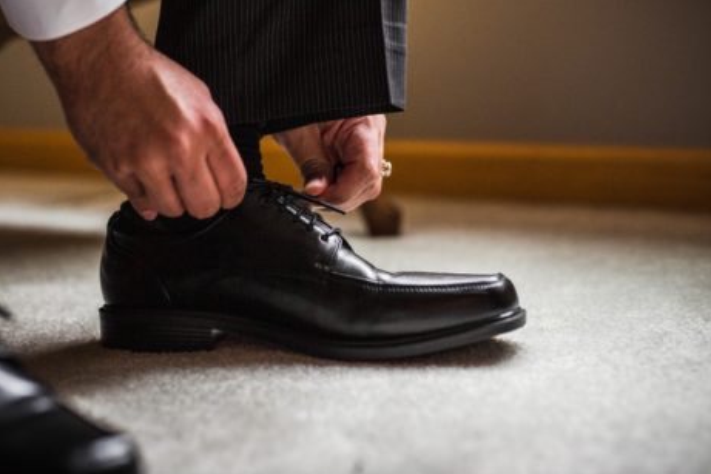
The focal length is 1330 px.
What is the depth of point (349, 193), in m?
1.075
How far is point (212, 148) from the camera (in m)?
0.863
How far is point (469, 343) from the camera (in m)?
0.932
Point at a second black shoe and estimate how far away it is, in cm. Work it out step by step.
Location: (286, 289)
Opposite edges: (101, 267), (523, 314)
Size in pixels = √((523 - 101)² + (314 - 267)²) = 425 px
Physical size ≈ 30.1 cm
Depth = focal length · physical size / size in pixels = 1330 · 30.1 / 425 = 94.2 cm
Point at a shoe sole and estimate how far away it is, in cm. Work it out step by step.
Location: (307, 343)
Opposite edges: (101, 331), (523, 325)
Size in pixels = √((523 - 101)² + (331 - 325)²) = 422 px
Physical size ≈ 30.4 cm
Depth = focal length · physical size / size in pixels = 1330 · 30.4 / 422 = 95.8 cm
